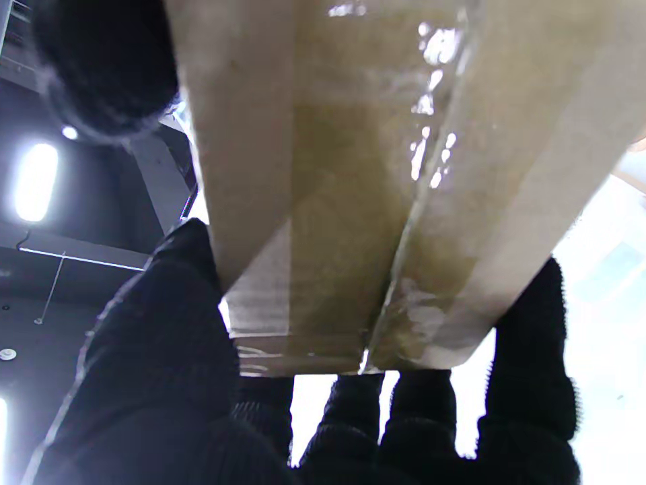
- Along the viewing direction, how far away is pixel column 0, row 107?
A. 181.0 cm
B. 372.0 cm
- B. 372.0 cm
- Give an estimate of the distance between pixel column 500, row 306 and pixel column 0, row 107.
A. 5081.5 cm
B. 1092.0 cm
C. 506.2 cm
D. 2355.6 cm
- C. 506.2 cm
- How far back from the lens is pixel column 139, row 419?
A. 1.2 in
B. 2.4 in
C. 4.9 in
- B. 2.4 in
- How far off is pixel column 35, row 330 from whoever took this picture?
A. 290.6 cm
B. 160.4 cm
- A. 290.6 cm
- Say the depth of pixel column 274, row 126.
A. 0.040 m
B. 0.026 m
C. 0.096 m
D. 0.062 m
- D. 0.062 m
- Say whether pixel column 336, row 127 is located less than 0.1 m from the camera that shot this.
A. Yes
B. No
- A. Yes
